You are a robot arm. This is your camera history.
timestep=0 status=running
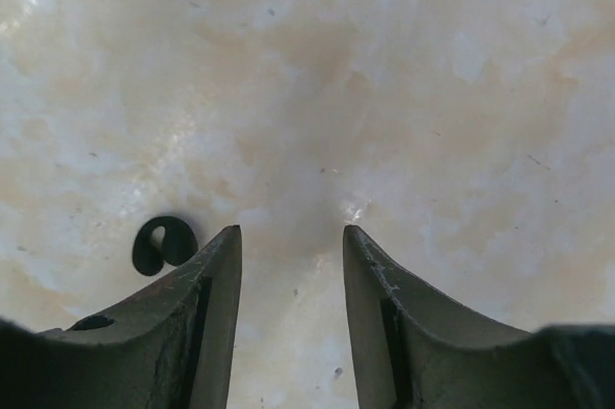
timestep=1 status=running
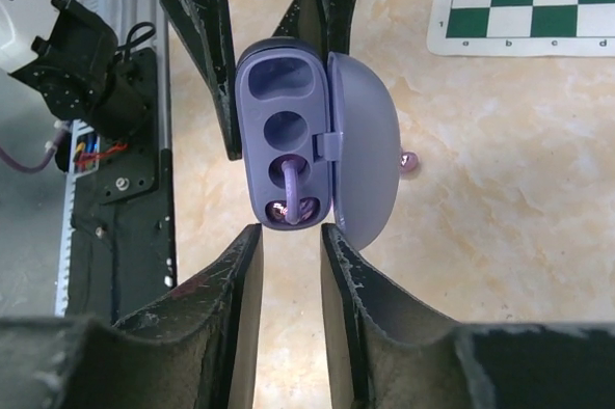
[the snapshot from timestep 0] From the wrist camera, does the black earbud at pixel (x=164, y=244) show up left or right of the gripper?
Aligning the TCP with the black earbud at pixel (x=164, y=244) requires a shift to the left.
